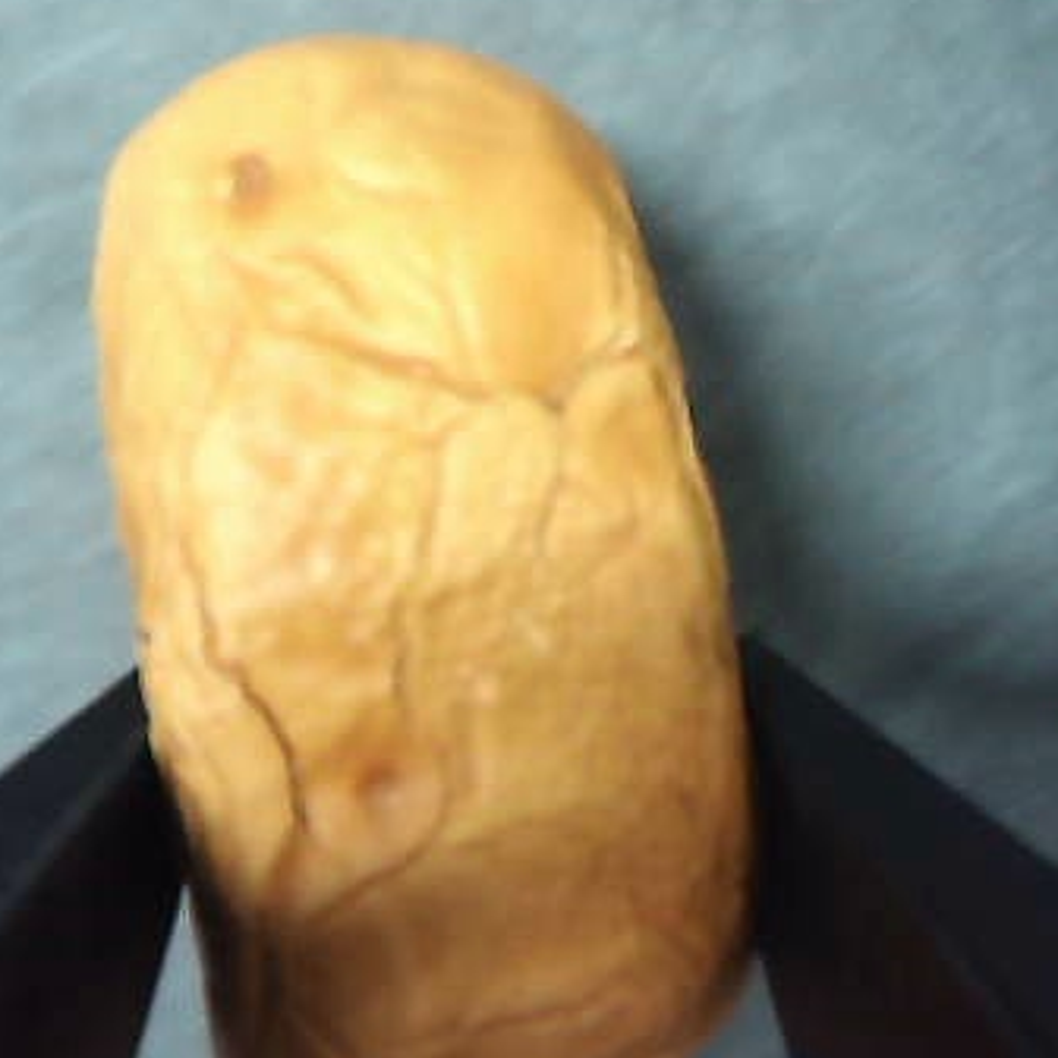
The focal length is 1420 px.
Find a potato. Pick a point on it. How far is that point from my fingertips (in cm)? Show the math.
Where the fingertips would meet: pixel (468, 691), depth ≈ 12.3 cm
Potato: pixel (426, 606), depth ≈ 9.3 cm
Forward = object depth - fingertip depth = 9.3 - 12.3 = -3.0 cm
Right of the fingertips ≈ -0.3 cm
Down from the fingertips ≈ -1.3 cm
Straight-line distance = sqrt(forward^2 + right^2 + down^2) = sqrt((-3.0)^2 + (-0.3)^2 + (-1.3)^2) = 3.3 cm
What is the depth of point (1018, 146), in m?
0.149
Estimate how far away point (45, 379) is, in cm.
14.9
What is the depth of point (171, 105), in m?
0.115
